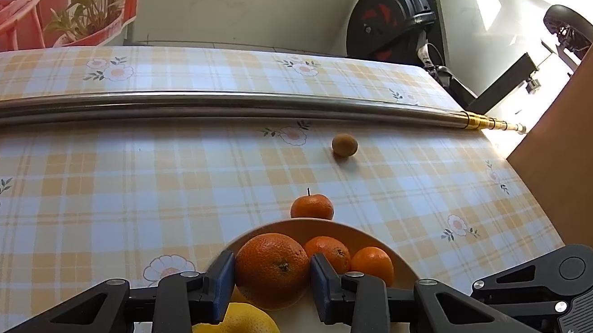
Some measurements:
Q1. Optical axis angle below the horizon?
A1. 42 degrees

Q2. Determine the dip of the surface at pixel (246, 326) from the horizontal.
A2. 20 degrees

